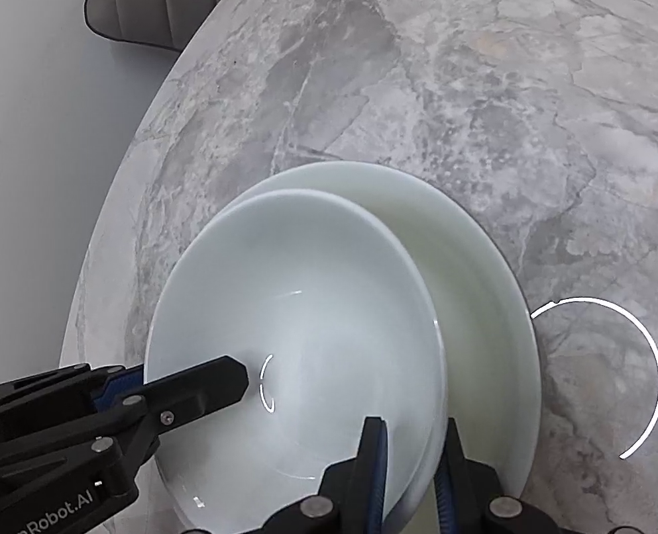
**Question:** Is pixel (210, 368) less than 10 cm from the camera?
**Answer:** No

**Question:** What's the range from the camera to pixel (621, 131)?
**Answer:** Roughly 13.5 cm

**Question:** How far away does pixel (209, 93) sit from the point where this was shot?
**Answer:** Roughly 30.5 cm

**Question:** From this vantage point, how far off is pixel (109, 153)?
**Answer:** Roughly 75.4 cm

